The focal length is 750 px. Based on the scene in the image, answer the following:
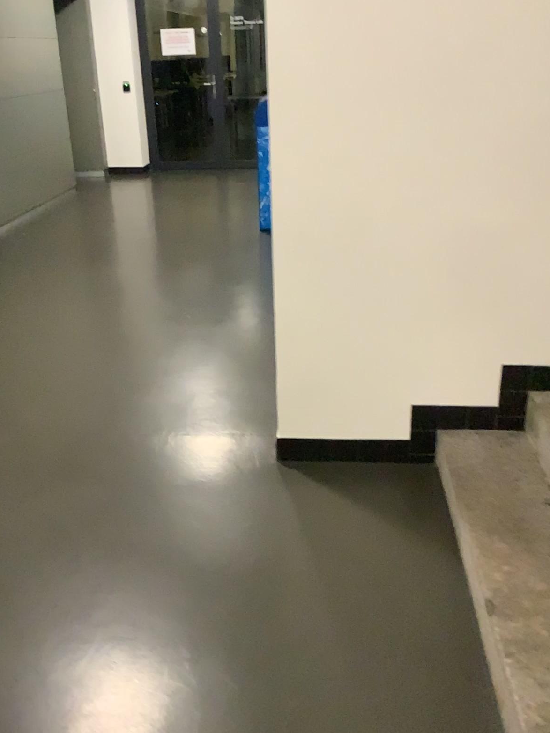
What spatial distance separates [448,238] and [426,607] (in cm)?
114

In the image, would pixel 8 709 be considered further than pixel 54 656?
No

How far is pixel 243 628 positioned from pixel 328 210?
1290 millimetres

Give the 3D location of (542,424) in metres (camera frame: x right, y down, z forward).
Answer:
(0.84, 0.18, 2.35)

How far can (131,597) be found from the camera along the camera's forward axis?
2143 millimetres

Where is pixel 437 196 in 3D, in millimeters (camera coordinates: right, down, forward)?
(515, -539, 2361)

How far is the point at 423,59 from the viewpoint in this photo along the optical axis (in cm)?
221

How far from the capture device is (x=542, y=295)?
2.46m

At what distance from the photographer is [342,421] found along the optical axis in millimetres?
2699

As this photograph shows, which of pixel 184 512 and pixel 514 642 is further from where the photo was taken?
pixel 184 512

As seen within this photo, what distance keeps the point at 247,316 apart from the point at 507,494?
2.36 meters

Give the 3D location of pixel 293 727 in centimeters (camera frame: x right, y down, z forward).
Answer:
(4, 82, 172)

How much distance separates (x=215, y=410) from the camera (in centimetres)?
322

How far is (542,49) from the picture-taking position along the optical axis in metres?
2.17

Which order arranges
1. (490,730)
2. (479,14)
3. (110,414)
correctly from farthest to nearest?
(110,414)
(479,14)
(490,730)

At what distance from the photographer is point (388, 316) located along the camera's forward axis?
8.30 feet

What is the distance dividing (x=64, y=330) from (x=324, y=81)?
93.9 inches

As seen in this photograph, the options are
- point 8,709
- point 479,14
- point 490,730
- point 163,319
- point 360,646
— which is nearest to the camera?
point 490,730

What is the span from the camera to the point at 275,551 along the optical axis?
7.54 ft

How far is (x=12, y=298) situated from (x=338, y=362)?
2725 millimetres

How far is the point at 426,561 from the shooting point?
2.23m

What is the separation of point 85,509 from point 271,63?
1569 millimetres

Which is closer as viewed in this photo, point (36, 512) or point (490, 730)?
point (490, 730)
